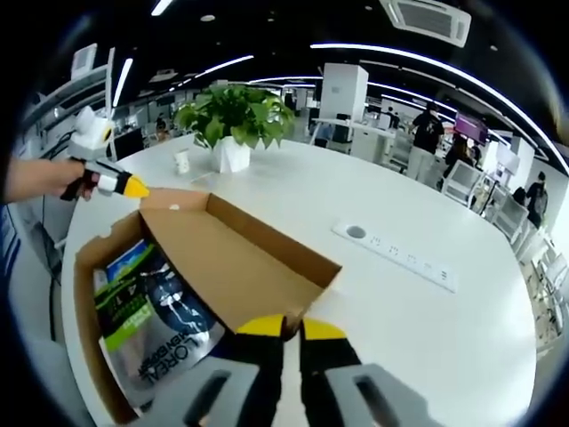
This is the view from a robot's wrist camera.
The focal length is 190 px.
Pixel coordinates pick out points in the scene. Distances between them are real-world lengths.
The distance from the spot at pixel column 411, row 106 to the spot at pixel column 226, row 174 is 6906 millimeters.
The spot at pixel column 226, row 174 appears at a camera distance of 563 millimeters.
Checking the spot at pixel column 332, row 140 against the spot at pixel column 169, row 315, the farther from the camera turns out to be the spot at pixel column 332, row 140.
Of the spot at pixel column 389, row 284 and the spot at pixel column 411, row 106, nearest the camera position is the spot at pixel column 389, row 284.
The z-distance from the camera to the spot at pixel column 360, row 76 is 3710 millimeters.
